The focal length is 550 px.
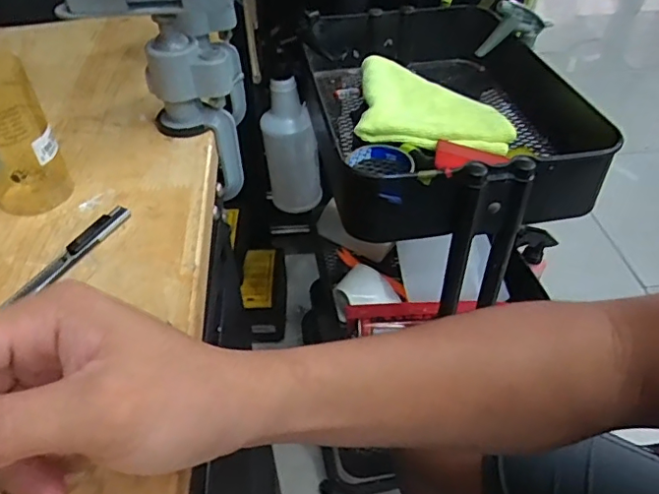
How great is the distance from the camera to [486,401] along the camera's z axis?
296 millimetres

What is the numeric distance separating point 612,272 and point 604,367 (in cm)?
132.9

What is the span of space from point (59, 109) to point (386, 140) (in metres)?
0.362

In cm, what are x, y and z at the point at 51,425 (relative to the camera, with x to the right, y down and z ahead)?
(-9.4, 6.0, 18.6)

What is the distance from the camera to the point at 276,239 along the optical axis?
144.9 centimetres

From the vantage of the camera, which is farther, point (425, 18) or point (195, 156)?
point (425, 18)

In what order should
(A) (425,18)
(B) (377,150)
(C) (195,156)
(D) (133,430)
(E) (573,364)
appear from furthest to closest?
(A) (425,18) → (B) (377,150) → (C) (195,156) → (E) (573,364) → (D) (133,430)

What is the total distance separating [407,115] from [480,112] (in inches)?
3.92

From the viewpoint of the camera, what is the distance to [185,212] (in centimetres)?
38.2

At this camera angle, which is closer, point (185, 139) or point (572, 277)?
point (185, 139)

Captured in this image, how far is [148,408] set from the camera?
19.9 cm

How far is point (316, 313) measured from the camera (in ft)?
4.111

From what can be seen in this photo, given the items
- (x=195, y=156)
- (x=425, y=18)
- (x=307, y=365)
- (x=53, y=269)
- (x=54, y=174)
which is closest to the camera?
(x=307, y=365)

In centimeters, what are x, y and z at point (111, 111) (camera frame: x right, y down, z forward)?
(-19.5, -12.1, 49.2)

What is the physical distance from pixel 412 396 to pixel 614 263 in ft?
4.597

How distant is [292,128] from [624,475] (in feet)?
1.937

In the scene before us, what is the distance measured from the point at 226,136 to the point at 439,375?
0.939 feet

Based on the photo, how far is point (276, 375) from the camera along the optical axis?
245mm

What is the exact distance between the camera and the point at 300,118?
2.627ft

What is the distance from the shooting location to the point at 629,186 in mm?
1539

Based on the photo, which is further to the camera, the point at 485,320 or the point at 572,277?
the point at 572,277

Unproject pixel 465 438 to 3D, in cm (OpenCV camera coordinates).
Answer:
(7.4, 10.5, 30.0)

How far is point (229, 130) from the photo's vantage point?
47.1 centimetres
